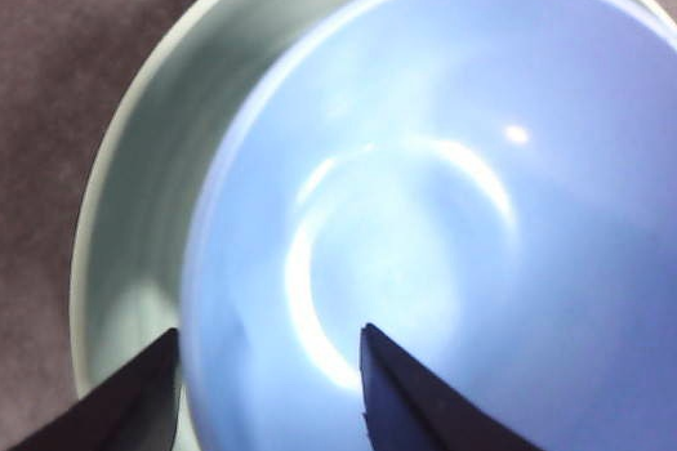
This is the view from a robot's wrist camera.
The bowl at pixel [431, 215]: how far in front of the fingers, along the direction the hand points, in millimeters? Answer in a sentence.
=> The bowl at pixel [431, 215] lies ahead of the gripper tips, along the gripper axis, by 50 millimeters.
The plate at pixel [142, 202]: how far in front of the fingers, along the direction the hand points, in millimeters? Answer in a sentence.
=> The plate at pixel [142, 202] lies ahead of the gripper tips, along the gripper axis, by 30 millimeters.
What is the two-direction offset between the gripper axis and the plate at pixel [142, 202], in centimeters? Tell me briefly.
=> It's 3.3 centimeters to the left and 2.1 centimeters up.
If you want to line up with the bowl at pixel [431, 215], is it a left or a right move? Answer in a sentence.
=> To center on the bowl at pixel [431, 215], the arm must translate right.
